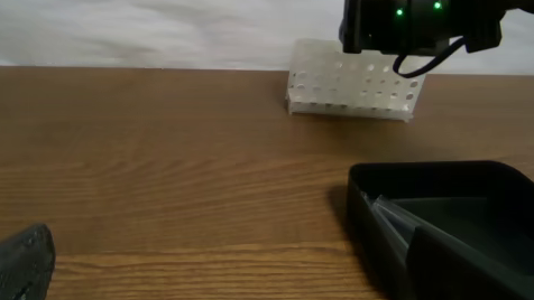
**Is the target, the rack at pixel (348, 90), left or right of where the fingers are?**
right

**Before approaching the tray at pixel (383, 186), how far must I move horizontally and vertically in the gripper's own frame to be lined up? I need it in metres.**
0.152 metres right, 0.157 metres down

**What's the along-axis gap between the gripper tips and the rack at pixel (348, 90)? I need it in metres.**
approximately 0.404 metres

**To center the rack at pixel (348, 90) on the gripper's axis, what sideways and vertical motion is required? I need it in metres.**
0.156 metres right, 0.121 metres down

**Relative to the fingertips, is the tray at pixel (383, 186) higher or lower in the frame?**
higher

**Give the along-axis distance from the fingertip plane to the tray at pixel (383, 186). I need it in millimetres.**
approximately 233 millimetres

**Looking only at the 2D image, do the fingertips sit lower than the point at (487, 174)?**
yes

